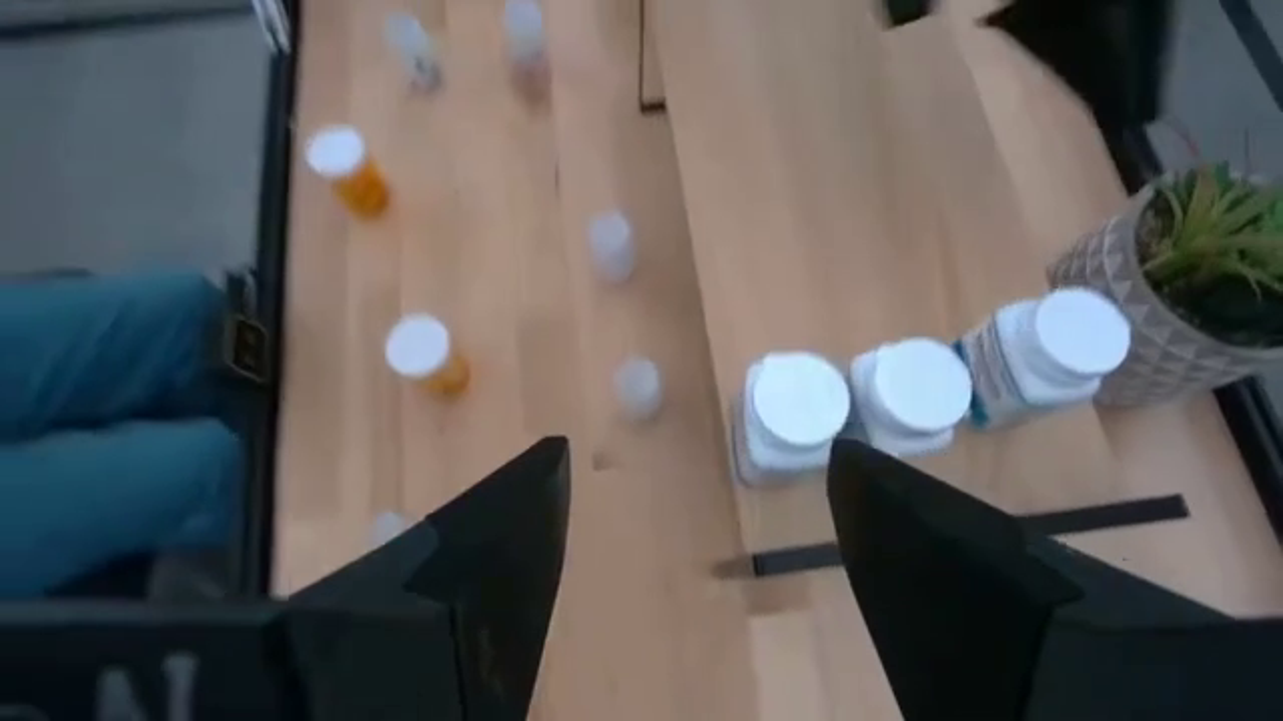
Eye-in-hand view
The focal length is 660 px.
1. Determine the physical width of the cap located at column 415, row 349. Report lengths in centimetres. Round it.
About 4 cm across.
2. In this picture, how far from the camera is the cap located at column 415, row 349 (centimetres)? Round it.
44 cm or so.
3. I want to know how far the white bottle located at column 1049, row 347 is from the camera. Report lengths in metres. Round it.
Estimated at 0.27 m.
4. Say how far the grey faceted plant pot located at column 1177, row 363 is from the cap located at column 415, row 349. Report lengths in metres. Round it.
That's roughly 0.49 m.
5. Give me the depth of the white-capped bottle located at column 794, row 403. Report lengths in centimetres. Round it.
Close to 26 cm.
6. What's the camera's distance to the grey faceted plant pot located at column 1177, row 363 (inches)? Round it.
Somewhere near 16 in.
